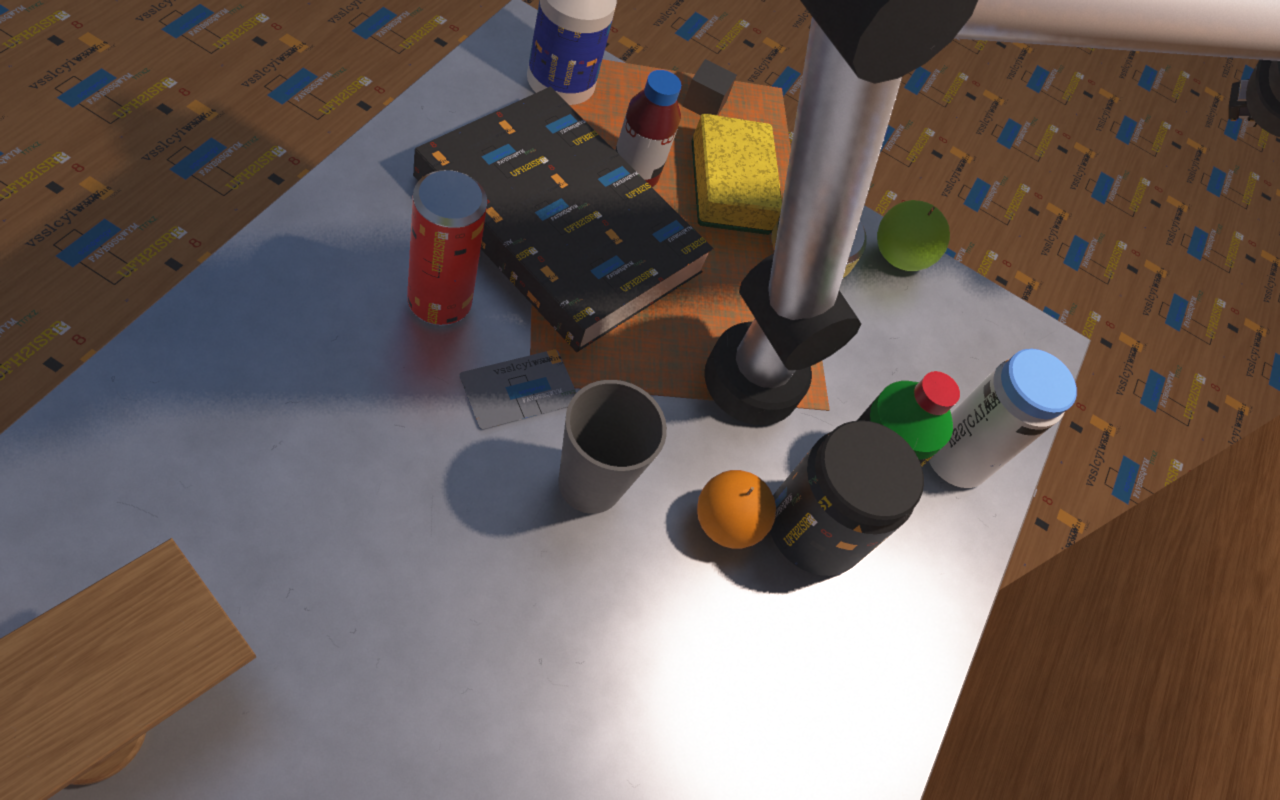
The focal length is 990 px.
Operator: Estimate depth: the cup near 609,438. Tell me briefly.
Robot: Roughly 76.3 centimetres.
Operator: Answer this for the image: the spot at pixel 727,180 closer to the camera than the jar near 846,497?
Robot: No
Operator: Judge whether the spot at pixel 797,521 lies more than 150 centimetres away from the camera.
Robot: No
